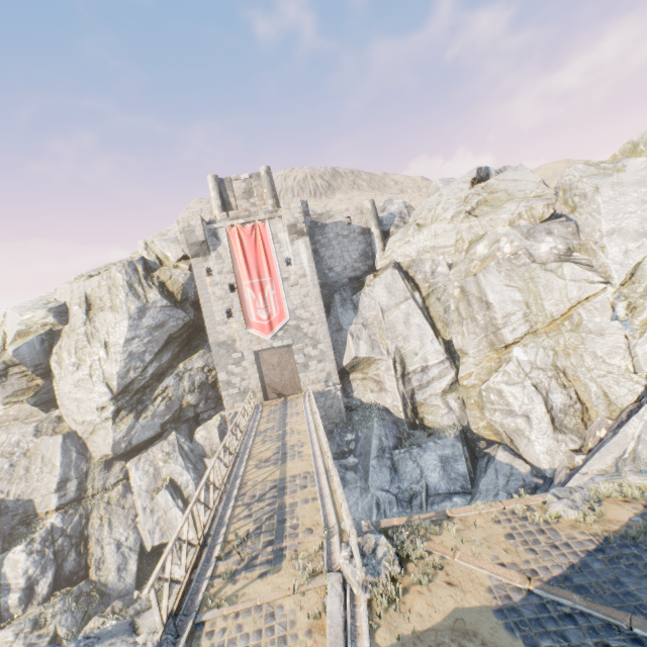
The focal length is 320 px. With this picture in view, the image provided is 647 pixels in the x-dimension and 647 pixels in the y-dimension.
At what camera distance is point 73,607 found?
18.1 m

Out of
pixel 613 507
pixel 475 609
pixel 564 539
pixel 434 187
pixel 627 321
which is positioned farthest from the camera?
pixel 434 187

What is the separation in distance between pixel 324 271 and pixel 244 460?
1774 cm

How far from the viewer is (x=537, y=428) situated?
1720cm

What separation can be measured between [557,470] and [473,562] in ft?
40.9

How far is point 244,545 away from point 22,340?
2843 centimetres

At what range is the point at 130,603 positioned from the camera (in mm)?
18828

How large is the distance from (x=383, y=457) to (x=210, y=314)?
52.6 ft

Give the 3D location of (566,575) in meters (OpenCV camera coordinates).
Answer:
(4.74, 4.92, 6.31)

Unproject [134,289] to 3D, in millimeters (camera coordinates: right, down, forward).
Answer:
(-14452, -2596, 24797)

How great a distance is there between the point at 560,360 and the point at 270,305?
61.2ft

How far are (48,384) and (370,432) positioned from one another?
26289 mm

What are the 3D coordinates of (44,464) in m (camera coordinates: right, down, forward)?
(-19.92, 10.09, 23.14)

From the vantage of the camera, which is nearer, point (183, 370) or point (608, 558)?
point (608, 558)

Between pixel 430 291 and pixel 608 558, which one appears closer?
pixel 608 558

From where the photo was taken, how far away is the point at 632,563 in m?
6.27

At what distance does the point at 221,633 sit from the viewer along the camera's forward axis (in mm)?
6672

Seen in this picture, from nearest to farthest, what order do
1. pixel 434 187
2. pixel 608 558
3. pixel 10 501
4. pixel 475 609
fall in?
pixel 475 609 < pixel 608 558 < pixel 10 501 < pixel 434 187

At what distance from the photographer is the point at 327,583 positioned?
7.07 metres

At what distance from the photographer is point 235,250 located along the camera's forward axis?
24.4 meters

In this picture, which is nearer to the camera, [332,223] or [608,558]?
[608,558]

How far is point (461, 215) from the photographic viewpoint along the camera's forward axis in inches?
982

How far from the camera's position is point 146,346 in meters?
24.1
